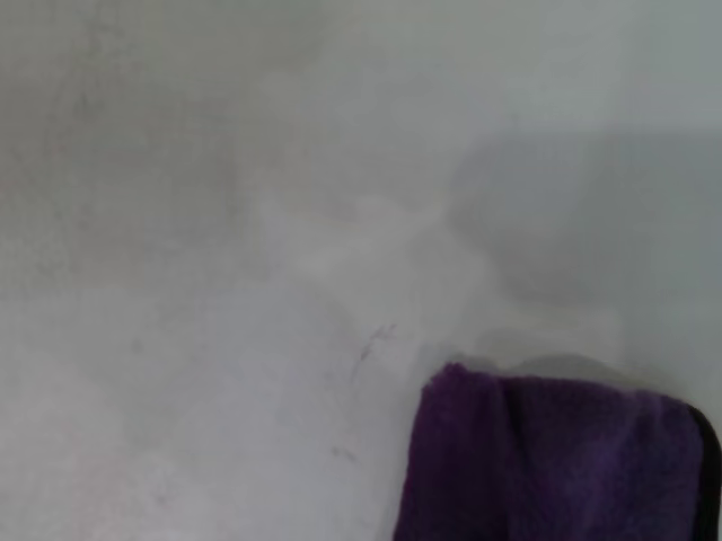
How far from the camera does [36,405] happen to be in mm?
192

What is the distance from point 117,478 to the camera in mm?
195

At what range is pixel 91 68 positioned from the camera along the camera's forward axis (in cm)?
19.8

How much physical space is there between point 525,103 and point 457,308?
0.07m

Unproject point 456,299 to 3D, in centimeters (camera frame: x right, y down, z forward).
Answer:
(2.8, 0.9, 21.8)

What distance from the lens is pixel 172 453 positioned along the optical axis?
7.77 inches

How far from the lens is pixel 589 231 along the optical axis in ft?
0.75

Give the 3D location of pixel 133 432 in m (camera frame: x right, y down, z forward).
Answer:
(-0.067, 0.046, 0.196)

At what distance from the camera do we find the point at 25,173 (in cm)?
19.3

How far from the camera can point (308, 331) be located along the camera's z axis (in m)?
0.21

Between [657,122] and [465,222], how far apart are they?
79 millimetres

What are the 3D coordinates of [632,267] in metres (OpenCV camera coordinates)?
(0.088, -0.001, 0.230)

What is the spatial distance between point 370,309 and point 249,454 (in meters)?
0.06

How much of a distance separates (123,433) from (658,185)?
0.19 metres

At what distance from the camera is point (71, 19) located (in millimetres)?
198

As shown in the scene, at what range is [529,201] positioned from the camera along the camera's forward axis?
0.23m

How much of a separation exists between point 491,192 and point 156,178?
0.343ft

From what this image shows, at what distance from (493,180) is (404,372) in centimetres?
6.9
